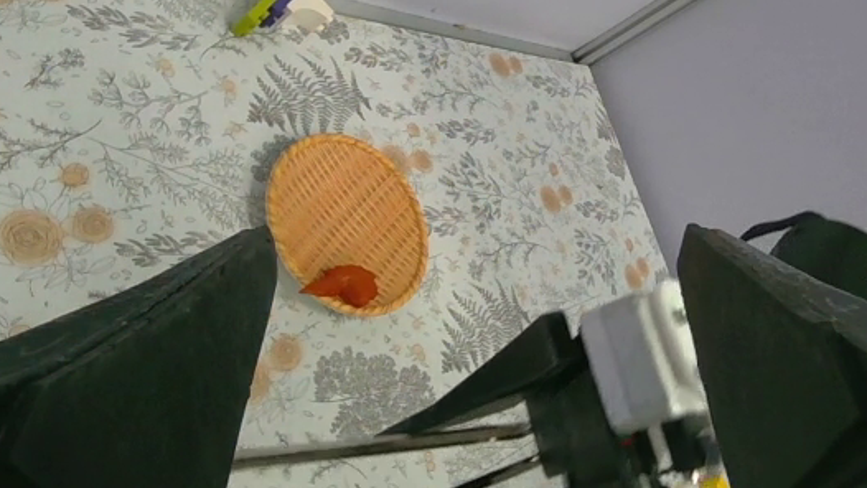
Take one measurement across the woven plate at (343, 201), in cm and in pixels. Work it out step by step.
True size ≈ 17.7 cm
Opposite edges: (281, 157), (415, 291)
Size in pixels = √((415 - 281)² + (291 - 157)²) = 190 px
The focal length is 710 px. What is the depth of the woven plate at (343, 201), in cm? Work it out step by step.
Distance from the camera = focal length · true size / size in pixels = 710 · 17.7 / 190 = 66.1 cm
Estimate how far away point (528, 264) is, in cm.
85.3
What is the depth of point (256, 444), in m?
0.526
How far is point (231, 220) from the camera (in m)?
0.590
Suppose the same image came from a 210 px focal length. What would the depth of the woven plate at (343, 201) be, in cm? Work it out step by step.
Distance from the camera = focal length · true size / size in pixels = 210 · 17.7 / 190 = 19.6 cm
